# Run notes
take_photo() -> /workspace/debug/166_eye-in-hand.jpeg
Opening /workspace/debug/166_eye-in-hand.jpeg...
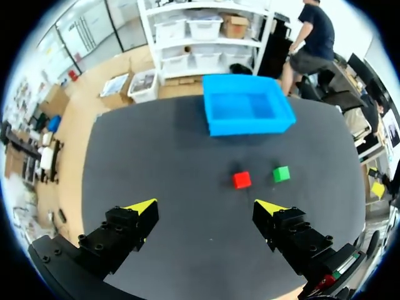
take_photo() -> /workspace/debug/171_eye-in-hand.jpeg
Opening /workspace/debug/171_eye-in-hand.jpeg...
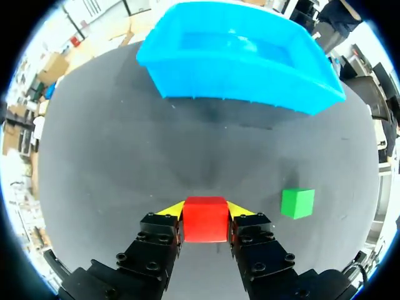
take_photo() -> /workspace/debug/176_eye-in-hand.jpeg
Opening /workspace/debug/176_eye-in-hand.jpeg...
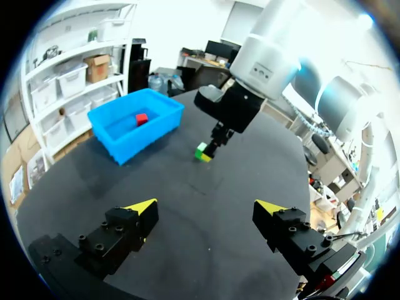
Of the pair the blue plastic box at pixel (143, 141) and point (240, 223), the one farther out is the blue plastic box at pixel (143, 141).
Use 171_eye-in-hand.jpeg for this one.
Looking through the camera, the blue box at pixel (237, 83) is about 11 centimetres away.
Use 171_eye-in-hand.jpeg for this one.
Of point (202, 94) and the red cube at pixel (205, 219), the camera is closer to the red cube at pixel (205, 219).
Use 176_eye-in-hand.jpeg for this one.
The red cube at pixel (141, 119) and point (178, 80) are 172 centimetres apart.
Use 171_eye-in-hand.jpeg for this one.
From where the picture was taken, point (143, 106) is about 14 centimetres away.
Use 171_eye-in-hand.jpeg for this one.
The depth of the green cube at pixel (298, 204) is 10 centimetres.
